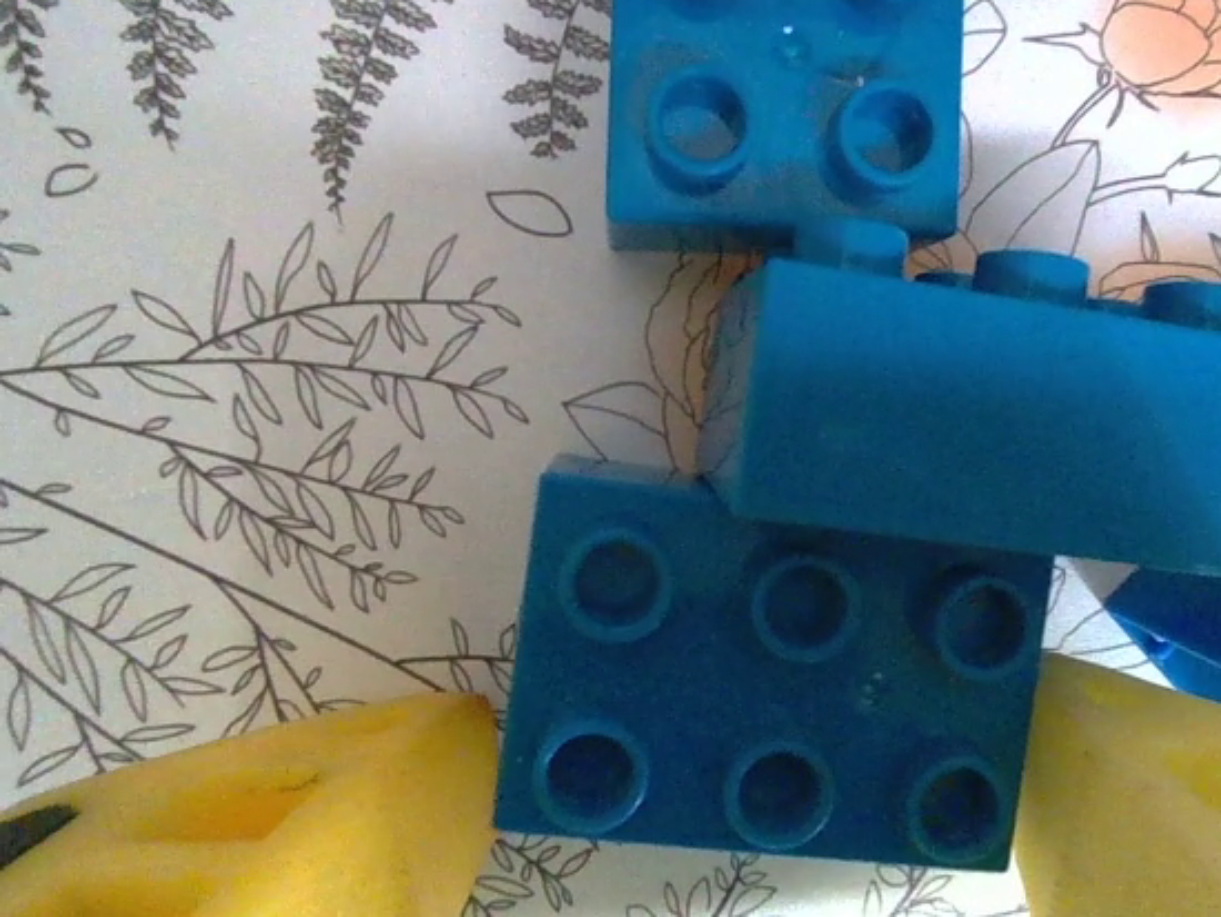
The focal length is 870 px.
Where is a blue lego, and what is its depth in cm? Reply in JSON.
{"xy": [738, 684], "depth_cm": 7.4}
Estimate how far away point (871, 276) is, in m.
0.065
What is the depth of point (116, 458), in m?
0.089
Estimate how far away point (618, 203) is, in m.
0.075
